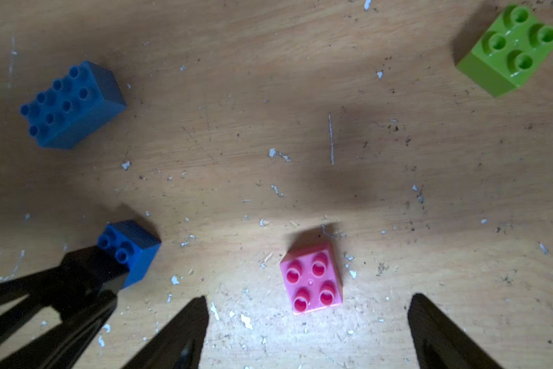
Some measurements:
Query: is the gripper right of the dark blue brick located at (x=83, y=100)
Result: yes
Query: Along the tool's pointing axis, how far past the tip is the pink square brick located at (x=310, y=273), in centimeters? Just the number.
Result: 4.0
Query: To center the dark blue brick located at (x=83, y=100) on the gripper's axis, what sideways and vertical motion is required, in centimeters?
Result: left: 15.3, up: 5.7
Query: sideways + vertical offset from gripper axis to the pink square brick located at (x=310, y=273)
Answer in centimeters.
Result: right: 0.5, down: 2.6
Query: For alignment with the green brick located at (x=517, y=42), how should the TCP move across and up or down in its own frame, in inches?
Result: right: 4.5, up: 3.5
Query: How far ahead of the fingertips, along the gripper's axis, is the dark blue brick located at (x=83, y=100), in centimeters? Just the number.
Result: 10.4
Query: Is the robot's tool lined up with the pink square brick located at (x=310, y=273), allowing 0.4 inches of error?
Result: no
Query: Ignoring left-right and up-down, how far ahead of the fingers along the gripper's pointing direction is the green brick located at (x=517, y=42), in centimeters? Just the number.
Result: 8.1
